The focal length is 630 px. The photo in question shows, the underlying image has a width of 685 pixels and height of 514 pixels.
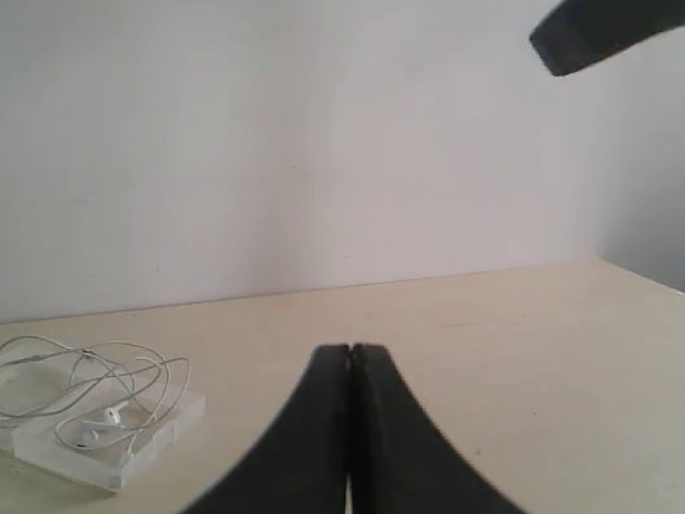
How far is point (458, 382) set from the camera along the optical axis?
0.641 meters

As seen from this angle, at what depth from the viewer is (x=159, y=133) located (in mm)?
670

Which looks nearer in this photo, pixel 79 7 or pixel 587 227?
pixel 79 7

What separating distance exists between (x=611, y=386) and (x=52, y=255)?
0.597m

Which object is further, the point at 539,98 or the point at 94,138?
the point at 539,98

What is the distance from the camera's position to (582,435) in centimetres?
57.9

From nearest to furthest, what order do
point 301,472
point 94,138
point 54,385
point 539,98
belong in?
point 301,472, point 54,385, point 94,138, point 539,98

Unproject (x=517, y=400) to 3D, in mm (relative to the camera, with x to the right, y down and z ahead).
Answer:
(169, 138, 622)

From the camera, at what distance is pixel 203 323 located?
2.329ft

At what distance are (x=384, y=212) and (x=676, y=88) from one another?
0.564 meters

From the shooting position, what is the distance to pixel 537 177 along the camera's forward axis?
0.946 m

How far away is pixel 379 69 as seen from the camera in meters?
0.753

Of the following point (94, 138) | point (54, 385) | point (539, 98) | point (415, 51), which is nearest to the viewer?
point (54, 385)

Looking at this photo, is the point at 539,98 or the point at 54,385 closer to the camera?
the point at 54,385

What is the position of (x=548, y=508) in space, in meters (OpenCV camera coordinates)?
(0.152, 0.184, 0.483)

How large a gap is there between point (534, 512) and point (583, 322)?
40.7 cm

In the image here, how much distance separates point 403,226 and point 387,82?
0.199m

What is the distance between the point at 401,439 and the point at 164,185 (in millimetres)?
649

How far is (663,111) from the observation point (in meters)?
1.030

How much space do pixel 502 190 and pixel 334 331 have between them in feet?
1.178

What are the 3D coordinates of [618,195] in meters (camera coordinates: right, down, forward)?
(0.461, -0.103, 1.059)

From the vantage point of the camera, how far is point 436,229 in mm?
886

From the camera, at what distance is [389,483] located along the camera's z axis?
74 mm
